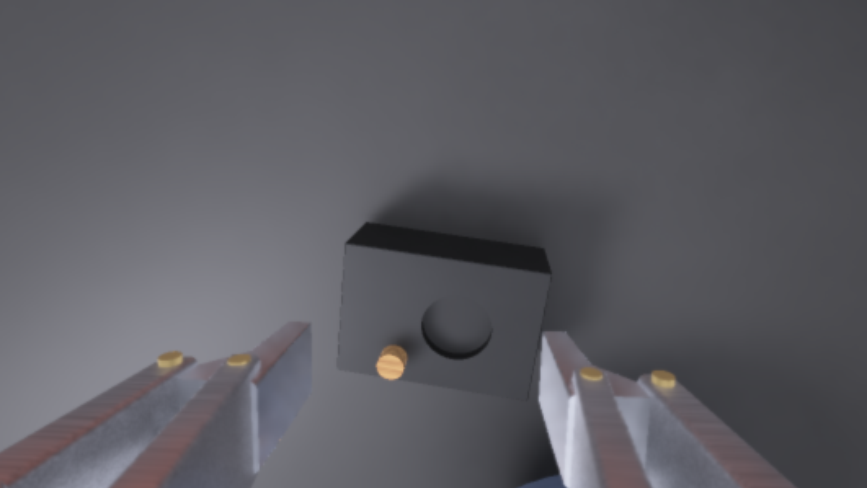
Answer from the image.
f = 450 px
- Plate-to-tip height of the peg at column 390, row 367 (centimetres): 1
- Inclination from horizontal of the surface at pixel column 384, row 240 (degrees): 89
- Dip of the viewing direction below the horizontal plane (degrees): 70
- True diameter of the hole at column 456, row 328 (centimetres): 4
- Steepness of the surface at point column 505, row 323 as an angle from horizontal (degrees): 0
